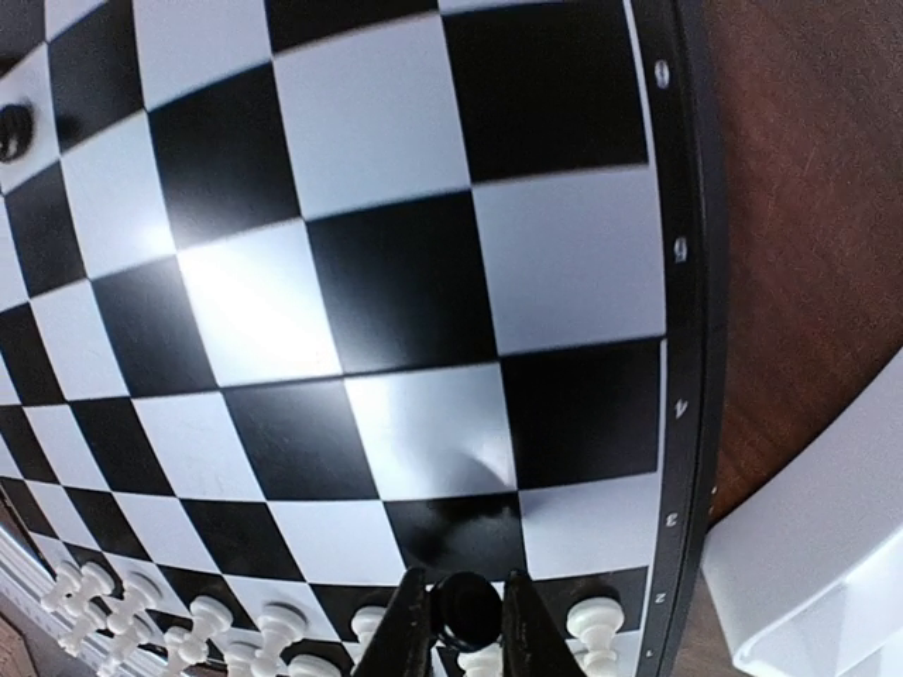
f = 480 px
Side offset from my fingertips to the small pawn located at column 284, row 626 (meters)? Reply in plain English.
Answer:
0.056m left, roughly.
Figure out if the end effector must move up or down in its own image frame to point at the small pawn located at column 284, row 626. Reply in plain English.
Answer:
Needs to go down.
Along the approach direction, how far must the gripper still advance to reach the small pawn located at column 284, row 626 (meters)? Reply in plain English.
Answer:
That'd be 0.014m.
